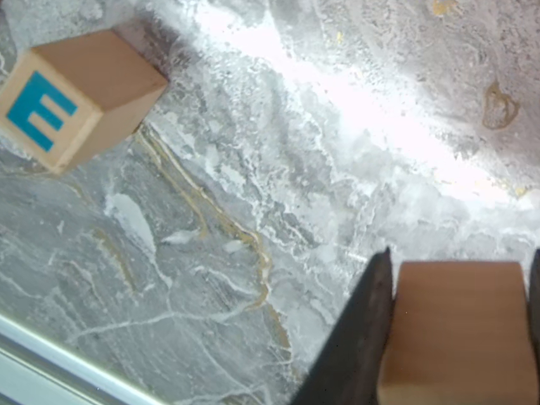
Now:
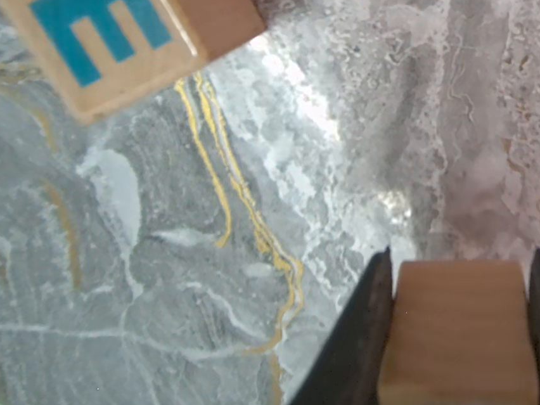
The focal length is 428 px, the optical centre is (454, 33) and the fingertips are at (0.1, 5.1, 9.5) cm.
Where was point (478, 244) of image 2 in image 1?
[370, 180]
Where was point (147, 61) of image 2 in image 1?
[71, 124]
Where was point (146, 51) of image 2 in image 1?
[68, 119]
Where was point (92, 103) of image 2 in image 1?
[55, 160]
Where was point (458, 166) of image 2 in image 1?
[329, 128]
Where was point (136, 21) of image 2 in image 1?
[56, 103]
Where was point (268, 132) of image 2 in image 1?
[199, 149]
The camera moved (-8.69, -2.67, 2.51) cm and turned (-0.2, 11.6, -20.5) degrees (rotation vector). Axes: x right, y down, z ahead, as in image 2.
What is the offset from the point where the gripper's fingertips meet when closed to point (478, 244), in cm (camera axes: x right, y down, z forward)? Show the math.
Match in image 1: (370, 180)
Lens distortion: small
With the camera's turn undone = (370, 180) rotated by (0.2, -11.6, 20.5) degrees = (226, 132)
Shift in x = 226 − 478 = -252 px
Pixels from centre = 226 − 454 = -228 px
Depth = (focal length × move right − pixels from centre × move ahead) / shift = (428 × (-8.69) − (-228) × 2.51) / (-252) = (-3719.32 − (-572.28)) / (-252) = -3147.04 / (-252) = 12.5 cm
Right of the camera ≈ 0.7 cm
Down from the camera ≈ 5.7 cm
Offset = (right, down, depth) − fingertips = (0.7, 5.7, 12.5) − (0.1, 5.1, 9.5) = (0.6, 0.6, 3.0) cm
Between the fingers? no
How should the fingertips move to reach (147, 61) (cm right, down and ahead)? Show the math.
Match in image 1: (71, 124)
Lens distortion: small
With the camera's turn undone = (71, 124) rotated by (0.2, -11.6, 20.5) degrees = (-132, -48)
Shift in x = -132 − 147 = -279 px
Pixels from centre = -132 − 454 = -586 px
Depth = (focal length × move right − pixels from centre × move ahead) / shift = (428 × (-8.69) − (-586) × 2.51) / (-279) = (-3719.32 − (-1470.86)) / (-279) = -2248.46 / (-279) = 8.1 cm
Right of the camera = (x − centre x) × depth / focal length = (147 − 454) × 8.1 / 428 = -5.8 cm
Down from the camera = (y − centre y) × depth / focal length = (61 − 33) × 8.1 / 428 = 0.5 cm
Offset = (right, down, depth) − fingertips = (-5.8, 0.5, 8.1) − (0.1, 5.1, 9.5) = (-5.9, -4.6, -1.4) cm
Between the fingers? no
